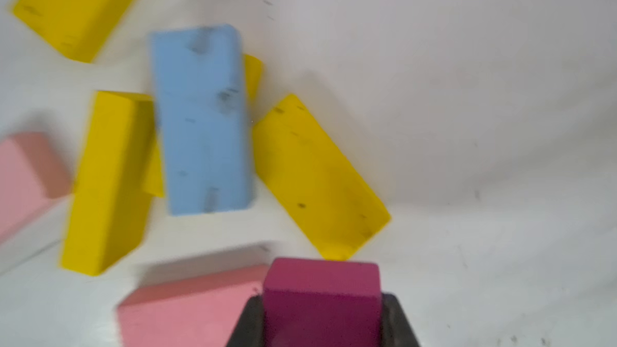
> If a robot misplaced the pink block at x=17, y=181 onto the light blue block at x=196, y=58's location, which direction in the image fixes it, left or right?
left
> If you scatter-plot the objects' pixel coordinates on matplotlib's default y-up axes without inverting them, which of the light blue block at x=196, y=58 or the yellow oblong brick at x=307, y=172 is plotted higher?
the yellow oblong brick
> Sliding the light blue block at x=196, y=58 straight sideways in the image until it meets the yellow oblong brick at x=307, y=172, which direction would it travel: left or right?
right
> Pushing the yellow oblong brick at x=307, y=172 over toward the pink block at x=17, y=181: left or right, camera view?
left
